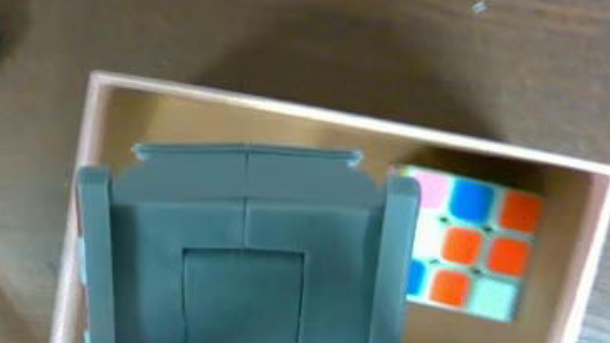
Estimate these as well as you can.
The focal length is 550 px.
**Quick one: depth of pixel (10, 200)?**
The depth is 308 mm.

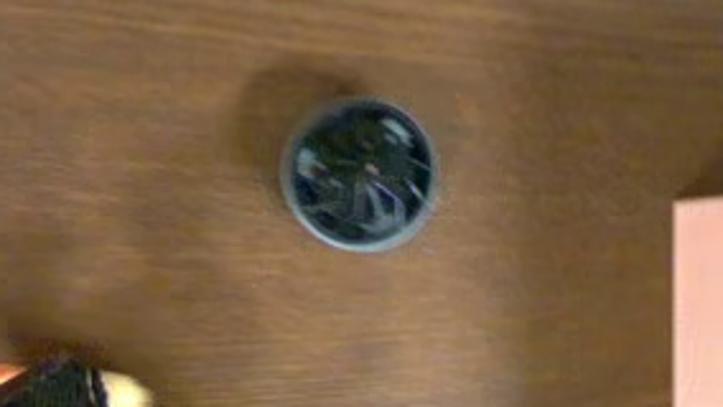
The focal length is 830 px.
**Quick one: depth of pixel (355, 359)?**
The depth is 304 mm.

